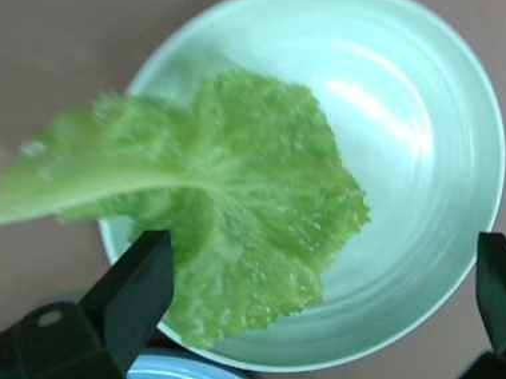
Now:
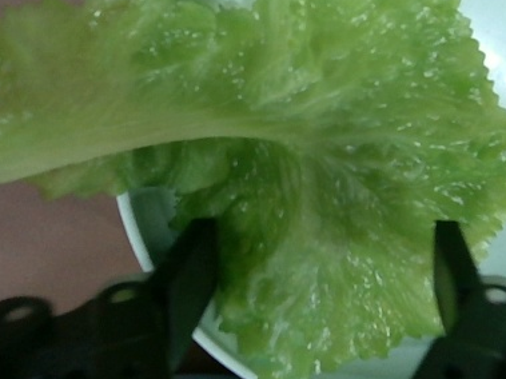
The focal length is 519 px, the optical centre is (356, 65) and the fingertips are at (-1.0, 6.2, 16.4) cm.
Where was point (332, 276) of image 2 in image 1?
[232, 273]
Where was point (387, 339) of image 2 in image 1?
[267, 316]
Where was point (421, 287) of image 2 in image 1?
[287, 280]
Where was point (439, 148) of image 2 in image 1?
[301, 193]
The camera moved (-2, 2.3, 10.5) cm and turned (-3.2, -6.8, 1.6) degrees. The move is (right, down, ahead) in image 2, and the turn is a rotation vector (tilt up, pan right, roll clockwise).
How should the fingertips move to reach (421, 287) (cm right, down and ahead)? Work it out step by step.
In image 1: (287, 280)
Lens distortion: small
With the camera's turn undone = (287, 280) rotated by (3.2, 6.8, -1.6) degrees = (355, 246)
Shift in x = 355 − 421 = -66 px
Pixels from centre = 355 − 356 = -1 px
Depth = (focal length × move right − pixels from centre × move ahead) ÷ shift = (519 × (-2) − (-1) × 10.5) ÷ (-66) = (-1038 − (-10.5)) ÷ (-66) = -1027.5 ÷ (-66) = 15.6 cm
Right of the camera = (x − centre x) × depth ÷ focal length = (421 − 356) × 15.6 ÷ 519 = 2.0 cm
Down from the camera = (y − centre y) × depth ÷ focal length = (287 − 65) × 15.6 ÷ 519 = 6.7 cm
Offset = (right, down, depth) − fingertips = (2.0, 6.7, 15.6) − (-1.0, 6.2, 16.4) = (3.0, 0.5, -0.8) cm
Between the fingers? maybe
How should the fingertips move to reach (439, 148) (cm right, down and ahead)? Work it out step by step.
In image 1: (301, 193)
Lens distortion: small
With the camera's turn undone = (301, 193) rotated by (3.2, 6.8, -1.6) degrees = (366, 163)
Shift in x = 366 − 439 = -73 px
Pixels from centre = 366 − 356 = 10 px
Depth = (focal length × move right − pixels from centre × move ahead) ÷ shift = (519 × (-2) − 10 × 10.5) ÷ (-73) = (-1038 − 105) ÷ (-73) = -1143 ÷ (-73) = 15.7 cm
Right of the camera = (x − centre x) × depth ÷ focal length = (439 − 356) × 15.7 ÷ 519 = 2.5 cm
Down from the camera = (y − centre y) × depth ÷ focal length = (148 − 65) × 15.7 ÷ 519 = 2.5 cm
Offset = (right, down, depth) − fingertips = (2.5, 2.5, 15.7) − (-1.0, 6.2, 16.4) = (3.5, -3.7, -0.7) cm
Between the fingers? no
